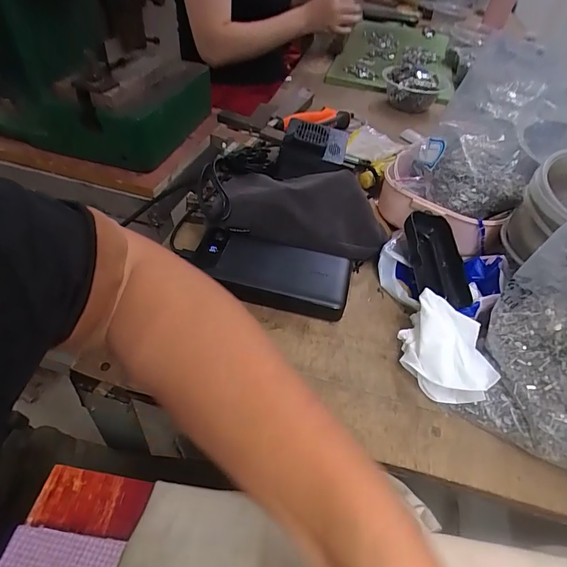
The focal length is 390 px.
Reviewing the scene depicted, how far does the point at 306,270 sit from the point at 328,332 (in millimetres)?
63

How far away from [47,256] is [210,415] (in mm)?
109

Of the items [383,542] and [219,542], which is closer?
[383,542]

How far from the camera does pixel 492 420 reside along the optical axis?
1.001 feet

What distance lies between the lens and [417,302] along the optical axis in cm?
37.8

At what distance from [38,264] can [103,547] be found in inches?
7.87

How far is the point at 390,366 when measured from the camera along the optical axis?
34.9 centimetres

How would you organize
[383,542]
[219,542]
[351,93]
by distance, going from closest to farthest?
[383,542], [219,542], [351,93]

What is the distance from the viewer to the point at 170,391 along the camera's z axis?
0.209 metres

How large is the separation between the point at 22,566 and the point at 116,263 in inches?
8.18

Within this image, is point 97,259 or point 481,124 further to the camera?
point 481,124

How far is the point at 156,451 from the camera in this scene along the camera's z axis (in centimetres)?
41.9

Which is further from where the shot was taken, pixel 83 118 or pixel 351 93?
pixel 351 93

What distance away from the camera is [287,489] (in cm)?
15.8

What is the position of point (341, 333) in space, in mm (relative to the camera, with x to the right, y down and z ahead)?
(55, 47, 370)

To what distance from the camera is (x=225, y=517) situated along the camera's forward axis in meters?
0.278

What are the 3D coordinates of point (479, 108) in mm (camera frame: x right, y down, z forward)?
(202, -180, 405)

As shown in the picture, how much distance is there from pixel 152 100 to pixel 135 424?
0.471 meters

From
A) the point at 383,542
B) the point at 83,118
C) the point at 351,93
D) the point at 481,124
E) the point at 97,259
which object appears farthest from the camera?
the point at 351,93

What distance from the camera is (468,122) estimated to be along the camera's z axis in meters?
0.424

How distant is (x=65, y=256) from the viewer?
195mm

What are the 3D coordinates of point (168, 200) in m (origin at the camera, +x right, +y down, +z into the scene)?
(-0.173, -0.125, 0.594)

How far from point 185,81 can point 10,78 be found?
0.258 meters
